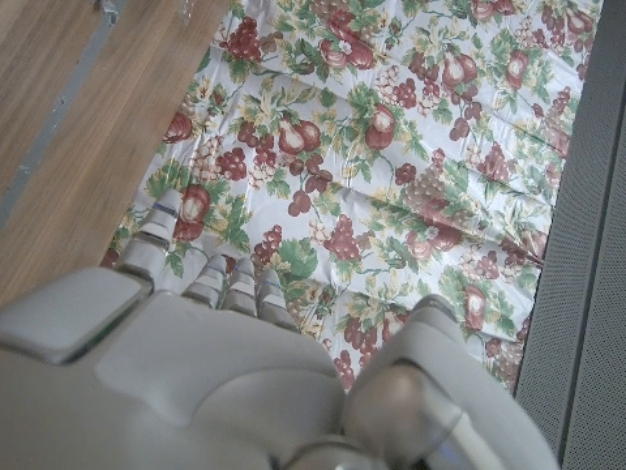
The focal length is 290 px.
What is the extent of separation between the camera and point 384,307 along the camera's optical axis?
59.5 cm

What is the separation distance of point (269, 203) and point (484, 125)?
0.545 m

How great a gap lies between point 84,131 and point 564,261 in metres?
1.584

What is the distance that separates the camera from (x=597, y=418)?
43.32 inches

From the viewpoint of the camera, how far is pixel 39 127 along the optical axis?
0.769 feet

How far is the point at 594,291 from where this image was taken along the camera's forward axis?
1.254m

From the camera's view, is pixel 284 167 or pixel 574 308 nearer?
pixel 284 167

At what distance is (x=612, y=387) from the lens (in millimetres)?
1110

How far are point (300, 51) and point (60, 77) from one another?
45.8cm

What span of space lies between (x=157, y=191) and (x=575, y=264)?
5.079 feet

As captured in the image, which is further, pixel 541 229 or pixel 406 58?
pixel 541 229

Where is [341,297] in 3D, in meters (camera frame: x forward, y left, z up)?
(0.571, -0.053, -0.113)

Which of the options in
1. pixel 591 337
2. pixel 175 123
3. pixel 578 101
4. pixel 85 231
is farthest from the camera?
pixel 591 337

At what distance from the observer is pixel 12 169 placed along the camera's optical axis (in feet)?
0.731

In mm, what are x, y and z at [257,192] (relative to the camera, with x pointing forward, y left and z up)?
(547, 107, 74)

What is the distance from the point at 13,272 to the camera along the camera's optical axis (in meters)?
0.269

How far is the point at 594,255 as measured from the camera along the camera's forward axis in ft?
4.169

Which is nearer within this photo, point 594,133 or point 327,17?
point 327,17

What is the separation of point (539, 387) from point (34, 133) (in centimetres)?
165.0

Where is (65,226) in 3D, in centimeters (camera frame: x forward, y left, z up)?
(32.5, 29.5, 0.9)

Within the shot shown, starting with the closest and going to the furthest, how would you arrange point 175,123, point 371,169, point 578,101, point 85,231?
1. point 85,231
2. point 175,123
3. point 371,169
4. point 578,101

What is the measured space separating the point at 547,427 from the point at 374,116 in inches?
53.38

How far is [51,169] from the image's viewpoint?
266 millimetres
